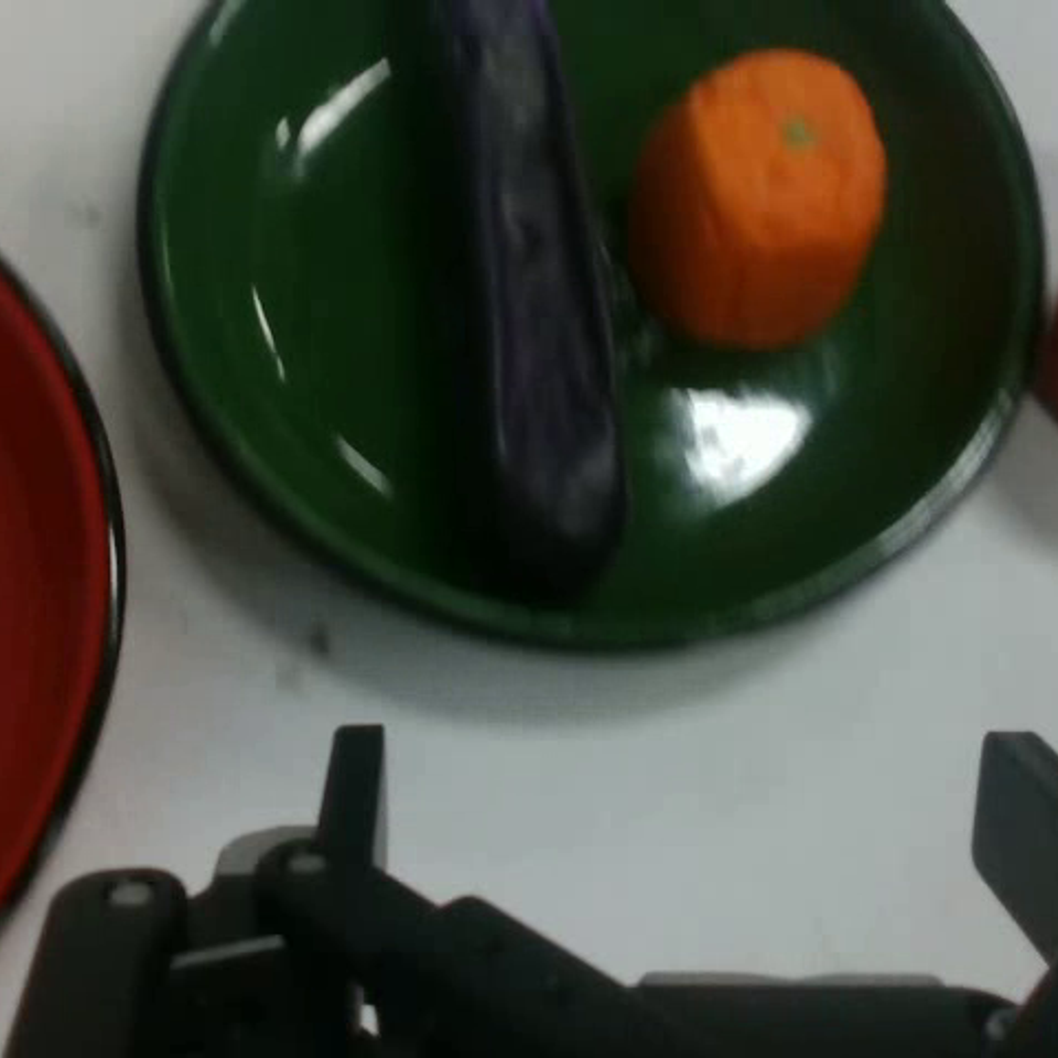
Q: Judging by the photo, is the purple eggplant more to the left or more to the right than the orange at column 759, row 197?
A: left
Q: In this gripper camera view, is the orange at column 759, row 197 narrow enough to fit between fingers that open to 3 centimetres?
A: no
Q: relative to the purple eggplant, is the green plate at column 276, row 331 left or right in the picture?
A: left
